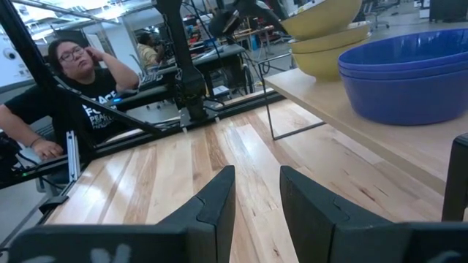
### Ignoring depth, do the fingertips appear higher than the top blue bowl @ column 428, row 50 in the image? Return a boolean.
False

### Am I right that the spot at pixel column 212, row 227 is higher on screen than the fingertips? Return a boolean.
False

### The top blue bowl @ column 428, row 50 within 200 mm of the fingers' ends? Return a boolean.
False

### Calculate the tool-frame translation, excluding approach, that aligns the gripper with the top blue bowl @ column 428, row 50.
190 mm to the right, then 51 mm up

